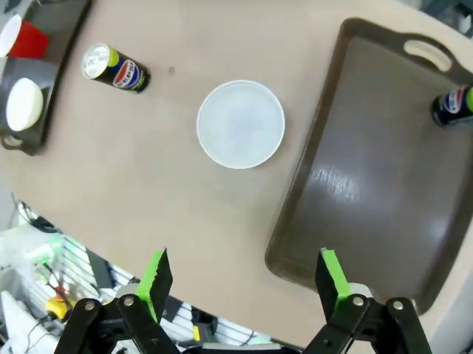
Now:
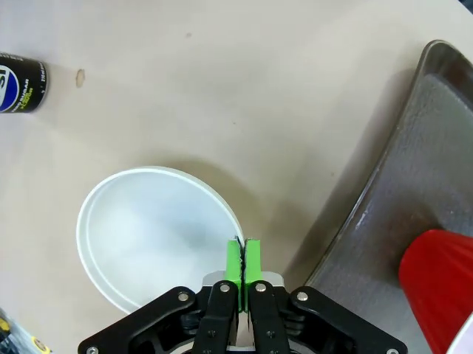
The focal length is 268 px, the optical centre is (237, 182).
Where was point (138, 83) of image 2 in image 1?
[206, 70]
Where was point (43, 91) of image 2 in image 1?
[149, 80]
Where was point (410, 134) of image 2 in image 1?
[347, 70]
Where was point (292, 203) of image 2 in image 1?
[290, 115]
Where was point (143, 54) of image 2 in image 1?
[206, 56]
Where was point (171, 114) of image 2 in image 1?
[224, 82]
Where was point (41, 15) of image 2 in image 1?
[137, 41]
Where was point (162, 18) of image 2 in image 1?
[213, 38]
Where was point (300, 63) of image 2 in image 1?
[282, 48]
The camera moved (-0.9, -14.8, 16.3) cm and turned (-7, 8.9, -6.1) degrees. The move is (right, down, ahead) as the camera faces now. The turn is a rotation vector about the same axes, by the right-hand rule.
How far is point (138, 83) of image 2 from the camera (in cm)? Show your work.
In image 1: (206, 70)
Lens distortion: too large to triangulate
Depth ≈ 18.3 cm
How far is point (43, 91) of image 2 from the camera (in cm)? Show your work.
In image 1: (149, 80)
Lens distortion: too large to triangulate
Depth ≈ 18.2 cm
